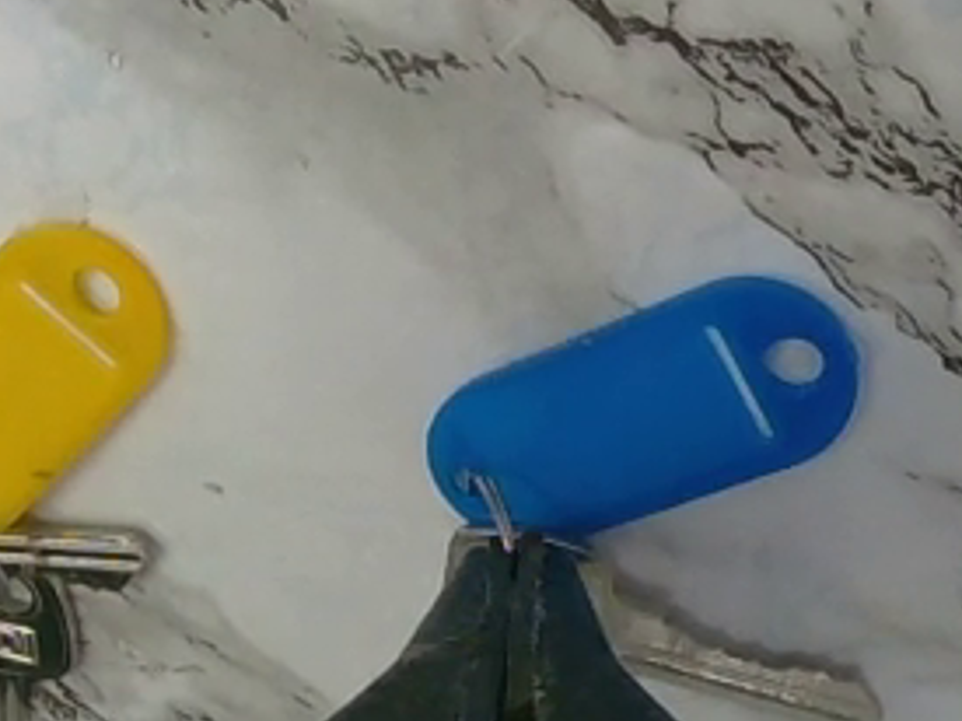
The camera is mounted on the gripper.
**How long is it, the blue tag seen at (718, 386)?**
4.9 centimeters.

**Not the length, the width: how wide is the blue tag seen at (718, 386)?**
2.1 centimeters.

